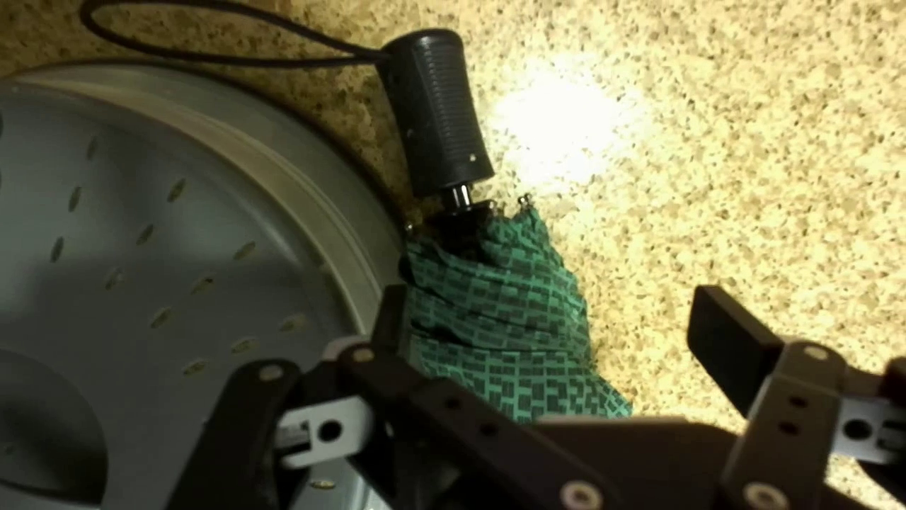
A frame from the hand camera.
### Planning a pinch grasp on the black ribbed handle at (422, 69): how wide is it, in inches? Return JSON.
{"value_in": 1.1}

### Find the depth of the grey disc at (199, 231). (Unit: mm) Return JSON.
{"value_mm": 144}

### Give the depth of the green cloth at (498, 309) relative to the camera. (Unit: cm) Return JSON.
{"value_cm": 18.6}

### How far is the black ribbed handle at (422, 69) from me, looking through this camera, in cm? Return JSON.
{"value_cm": 18.5}

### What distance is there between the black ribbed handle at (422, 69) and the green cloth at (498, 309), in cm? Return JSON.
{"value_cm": 9.0}

